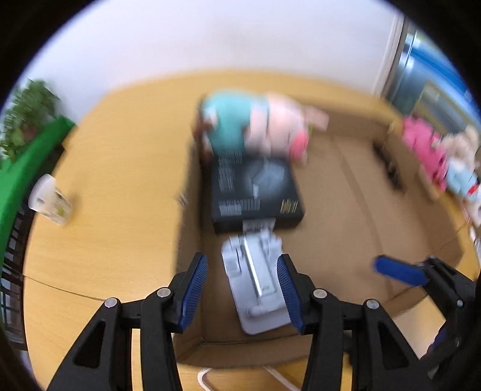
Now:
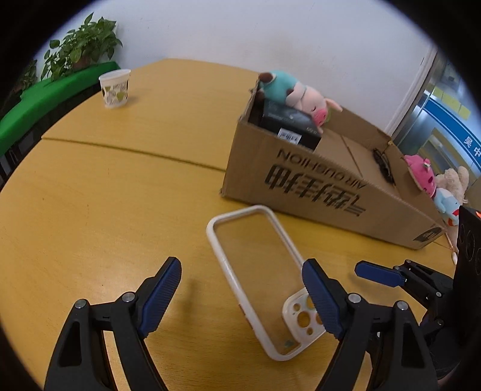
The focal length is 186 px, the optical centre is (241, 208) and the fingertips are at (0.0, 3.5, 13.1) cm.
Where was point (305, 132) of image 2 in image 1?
[279, 217]
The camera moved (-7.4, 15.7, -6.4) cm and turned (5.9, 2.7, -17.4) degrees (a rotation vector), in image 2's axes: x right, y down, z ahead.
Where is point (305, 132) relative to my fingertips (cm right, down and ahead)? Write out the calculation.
In image 1: (279, 217)
Lens distortion: too large to triangulate
Depth by eye ≈ 26.3 cm
Right of the camera ≈ 10.1 cm
Down from the camera ≈ -12.0 cm
From the fingertips = (right, down, depth) − fingertips = (10.1, -12.0, 26.3) − (0.0, 3.5, 13.1) = (10.1, -15.5, 13.2) cm
Between the fingers? no
